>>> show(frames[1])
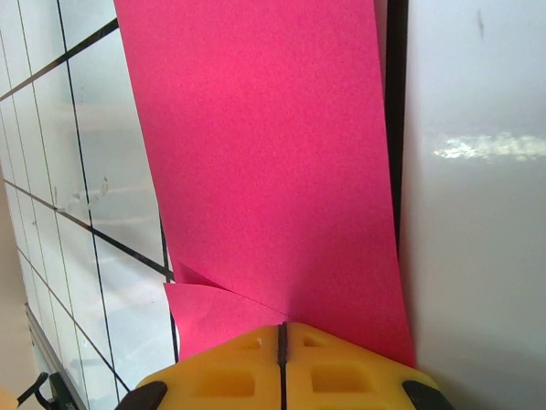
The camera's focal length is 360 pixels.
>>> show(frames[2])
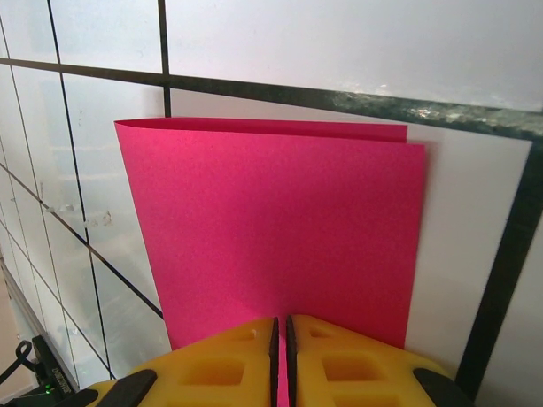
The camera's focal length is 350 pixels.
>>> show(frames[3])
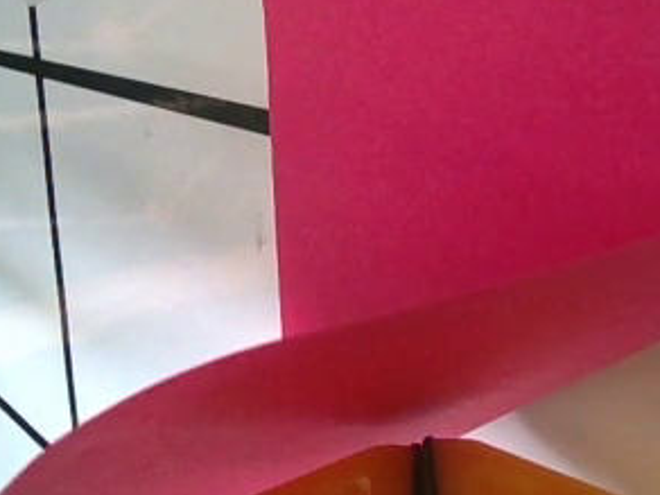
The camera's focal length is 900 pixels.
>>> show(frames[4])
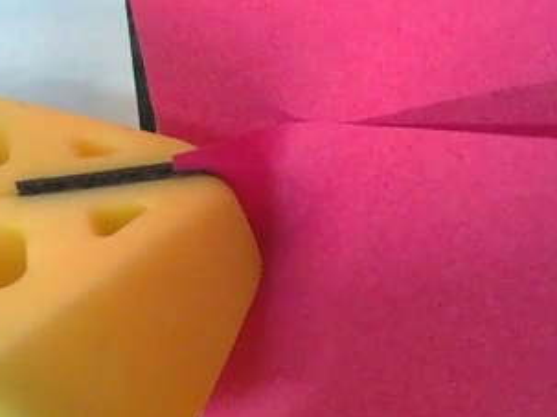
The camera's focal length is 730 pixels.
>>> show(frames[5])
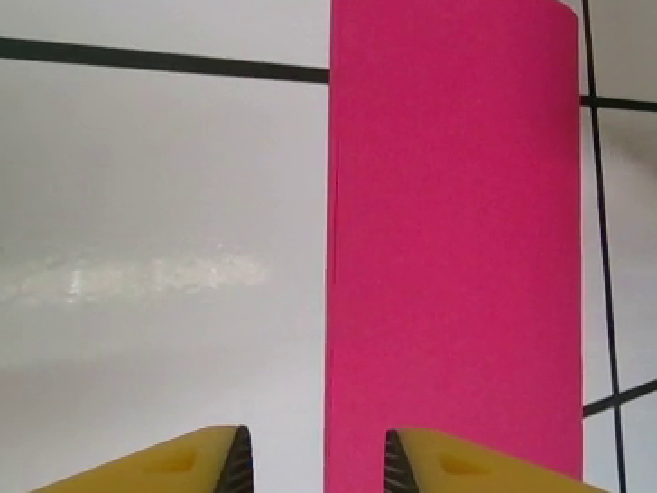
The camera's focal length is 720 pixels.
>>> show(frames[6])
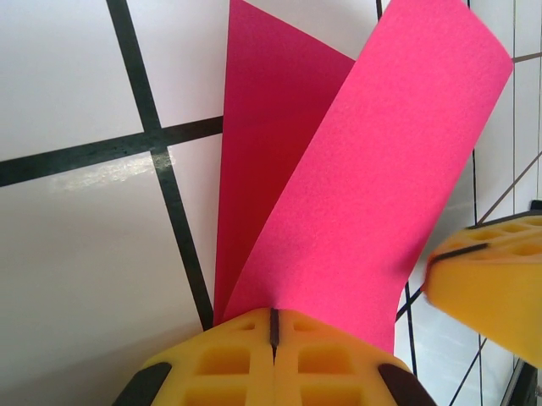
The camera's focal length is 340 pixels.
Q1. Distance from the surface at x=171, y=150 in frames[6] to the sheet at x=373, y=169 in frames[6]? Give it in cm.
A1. 7.1

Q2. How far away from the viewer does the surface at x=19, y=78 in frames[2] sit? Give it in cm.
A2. 23.0

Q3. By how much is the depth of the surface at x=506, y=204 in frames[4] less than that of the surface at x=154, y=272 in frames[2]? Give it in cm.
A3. 6.6

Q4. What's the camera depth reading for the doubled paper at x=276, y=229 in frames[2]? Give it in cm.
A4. 8.5

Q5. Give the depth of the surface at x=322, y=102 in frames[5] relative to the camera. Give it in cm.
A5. 16.9

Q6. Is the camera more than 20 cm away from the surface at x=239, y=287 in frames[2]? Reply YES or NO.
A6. NO

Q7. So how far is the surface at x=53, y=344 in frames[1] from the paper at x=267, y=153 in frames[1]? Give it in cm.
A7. 47.4

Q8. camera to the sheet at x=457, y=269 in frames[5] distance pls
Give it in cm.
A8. 19.7

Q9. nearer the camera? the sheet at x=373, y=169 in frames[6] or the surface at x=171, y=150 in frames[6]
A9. surface at x=171, y=150 in frames[6]

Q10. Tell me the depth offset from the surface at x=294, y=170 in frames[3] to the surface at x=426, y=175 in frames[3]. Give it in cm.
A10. -2.1

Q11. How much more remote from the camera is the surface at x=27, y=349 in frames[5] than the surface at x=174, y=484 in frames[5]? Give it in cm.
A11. 5.2

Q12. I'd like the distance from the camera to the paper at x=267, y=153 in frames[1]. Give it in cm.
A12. 8.8

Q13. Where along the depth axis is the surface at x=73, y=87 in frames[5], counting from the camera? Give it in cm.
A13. 13.3

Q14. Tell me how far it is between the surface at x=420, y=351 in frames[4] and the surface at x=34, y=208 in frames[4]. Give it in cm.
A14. 4.3

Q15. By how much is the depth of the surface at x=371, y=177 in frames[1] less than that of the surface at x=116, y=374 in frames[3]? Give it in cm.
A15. 12.9

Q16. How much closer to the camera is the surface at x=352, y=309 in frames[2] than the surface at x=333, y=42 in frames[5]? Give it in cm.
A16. 9.4

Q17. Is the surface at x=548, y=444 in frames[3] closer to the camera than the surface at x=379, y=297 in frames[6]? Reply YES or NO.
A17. YES

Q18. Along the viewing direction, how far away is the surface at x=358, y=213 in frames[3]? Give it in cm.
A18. 12.0

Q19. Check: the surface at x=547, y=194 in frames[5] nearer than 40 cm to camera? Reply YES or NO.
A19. YES

